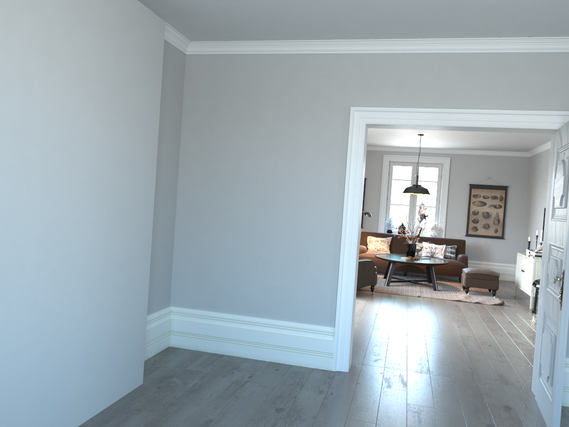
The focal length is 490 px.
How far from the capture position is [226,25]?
12.8ft

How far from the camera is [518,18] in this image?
3362 millimetres

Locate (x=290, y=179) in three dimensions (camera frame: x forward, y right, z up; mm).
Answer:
(4238, 50, 262)

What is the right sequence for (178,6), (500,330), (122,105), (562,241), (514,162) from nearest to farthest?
(122,105)
(562,241)
(178,6)
(500,330)
(514,162)

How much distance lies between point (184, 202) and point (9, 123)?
7.55 feet

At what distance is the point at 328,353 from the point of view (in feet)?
13.5

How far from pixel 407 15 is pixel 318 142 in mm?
1213

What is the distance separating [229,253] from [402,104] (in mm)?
1945

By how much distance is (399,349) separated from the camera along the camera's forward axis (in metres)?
4.87

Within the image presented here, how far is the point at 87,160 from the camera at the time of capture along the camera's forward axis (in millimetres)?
2777

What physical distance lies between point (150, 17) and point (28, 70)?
4.05ft

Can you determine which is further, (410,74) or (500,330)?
(500,330)

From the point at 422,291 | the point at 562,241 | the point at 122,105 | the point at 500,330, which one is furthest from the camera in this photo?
the point at 422,291

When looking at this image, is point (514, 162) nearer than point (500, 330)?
No

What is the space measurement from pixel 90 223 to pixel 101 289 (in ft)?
1.43

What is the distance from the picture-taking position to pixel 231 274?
4.37 m

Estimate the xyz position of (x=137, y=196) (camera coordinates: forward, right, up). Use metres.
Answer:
(3.32, -0.99, 0.09)

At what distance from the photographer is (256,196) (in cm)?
431

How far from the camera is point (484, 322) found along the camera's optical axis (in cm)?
631

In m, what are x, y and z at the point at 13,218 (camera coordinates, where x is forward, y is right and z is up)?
(2.28, -1.26, -0.04)

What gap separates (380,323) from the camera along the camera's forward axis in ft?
19.4

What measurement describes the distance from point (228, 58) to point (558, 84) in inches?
105

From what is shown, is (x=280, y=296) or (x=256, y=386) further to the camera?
(x=280, y=296)
